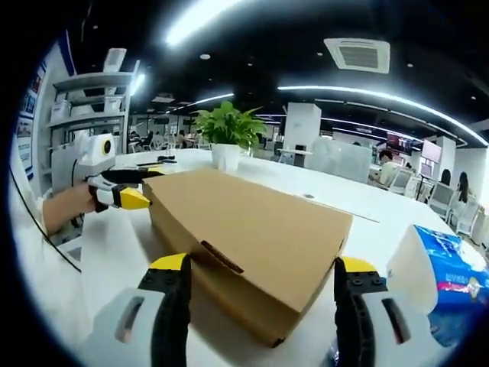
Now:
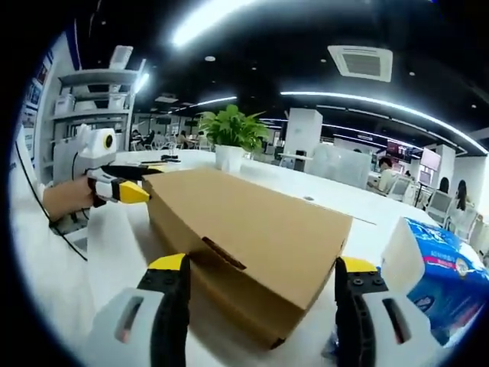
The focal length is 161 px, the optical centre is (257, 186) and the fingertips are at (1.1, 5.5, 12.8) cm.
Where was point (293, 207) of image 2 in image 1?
[291, 206]
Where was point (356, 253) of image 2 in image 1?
[357, 255]
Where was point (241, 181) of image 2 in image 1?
[239, 180]
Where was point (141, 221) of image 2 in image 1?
[143, 224]
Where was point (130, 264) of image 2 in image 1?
[132, 266]
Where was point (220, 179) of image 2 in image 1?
[218, 179]
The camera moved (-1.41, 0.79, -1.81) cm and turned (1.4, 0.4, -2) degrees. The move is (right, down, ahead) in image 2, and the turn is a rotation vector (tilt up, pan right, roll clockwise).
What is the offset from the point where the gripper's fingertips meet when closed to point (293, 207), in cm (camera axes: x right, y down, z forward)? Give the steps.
Match in image 1: (291, 206)
Lens distortion: small
With the camera's turn undone = (291, 206) rotated by (-1.4, -0.4, 2) degrees = (289, 211)
Disparity in x = 289 - 293 = -4 px, too small to triangulate
Estimated depth ≈ 17.0 cm
Right of the camera = (x - centre x) × depth / focal length = (293 - 257) × 17.0 / 161 = 3.8 cm
Down from the camera = (y - centre y) × depth / focal length = (207 - 186) × 17.0 / 161 = 2.2 cm
Offset = (right, down, depth) - fingertips = (3.8, 2.2, 17.0) - (1.1, 5.5, 12.8) = (2.7, -3.3, 4.2) cm
Between the fingers? no
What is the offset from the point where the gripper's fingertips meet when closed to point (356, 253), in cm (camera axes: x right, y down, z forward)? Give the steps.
Match in image 1: (357, 255)
Lens distortion: too large to triangulate
Estimated depth ≈ 24.6 cm
Right of the camera ≈ 18.9 cm
Down from the camera ≈ 12.8 cm
Offset = (right, down, depth) - fingertips = (18.9, 12.8, 24.6) - (1.1, 5.5, 12.8) = (17.8, 7.3, 11.8) cm
Between the fingers? no
